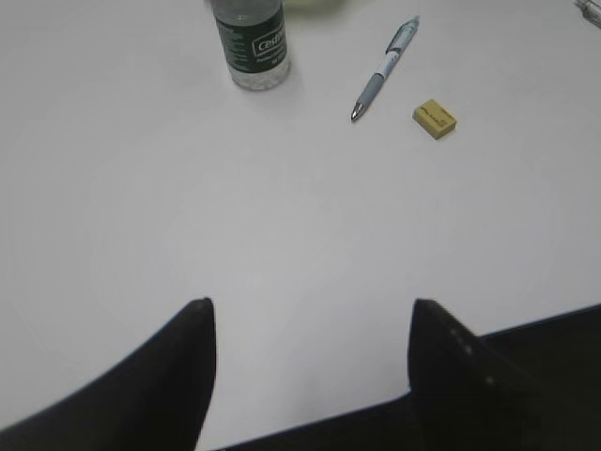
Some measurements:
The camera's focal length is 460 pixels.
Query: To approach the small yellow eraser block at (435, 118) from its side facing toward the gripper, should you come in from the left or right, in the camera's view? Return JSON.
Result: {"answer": "left"}
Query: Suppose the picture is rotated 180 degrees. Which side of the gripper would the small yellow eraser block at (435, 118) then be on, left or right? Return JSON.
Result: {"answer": "left"}
